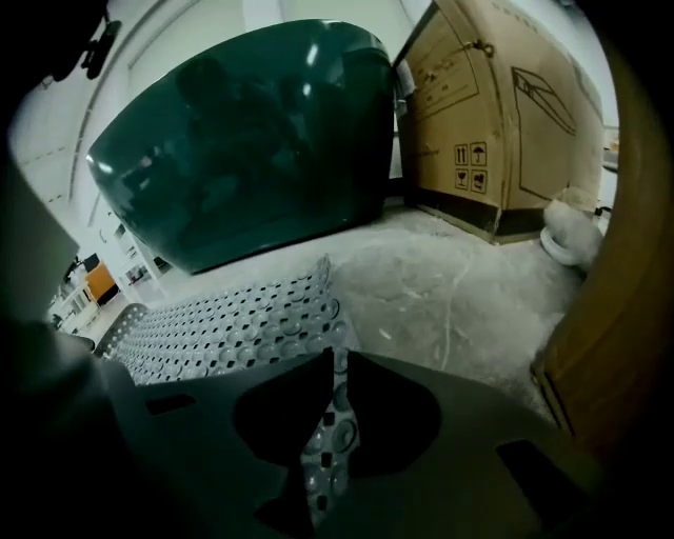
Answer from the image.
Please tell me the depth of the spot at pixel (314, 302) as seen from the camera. 0.209 meters.
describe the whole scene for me A wrist-style fisheye view shows a big glossy dark green tub on a pale, scuffed surface, with a large cardboard box beside it. A grey bumpy mat lies in front, partly behind the dark gripper. The background is a bright white room with some clutter off to the left.
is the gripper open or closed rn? It looks closed or nearly so, with the two dark fingertips almost touching.
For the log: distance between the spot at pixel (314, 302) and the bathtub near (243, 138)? 0.350 meters.
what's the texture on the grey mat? It's covered in raised round bumps with small dark holes between them.
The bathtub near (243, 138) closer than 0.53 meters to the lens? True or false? True.
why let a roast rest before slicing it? Resting lets the juices settle back into the meat so fewer run out when you cut it.
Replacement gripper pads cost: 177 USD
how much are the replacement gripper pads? 177 USD
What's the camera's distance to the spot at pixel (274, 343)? 0.164 meters.
